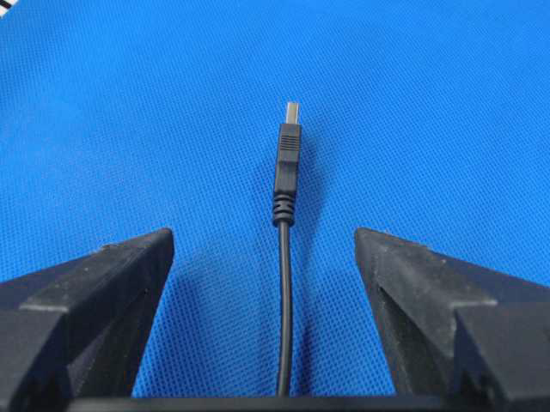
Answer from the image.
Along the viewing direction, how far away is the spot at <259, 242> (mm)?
Looks like 182 mm.
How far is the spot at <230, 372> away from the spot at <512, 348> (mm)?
About 95 mm, straight-line.
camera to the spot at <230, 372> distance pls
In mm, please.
Close to 159 mm.
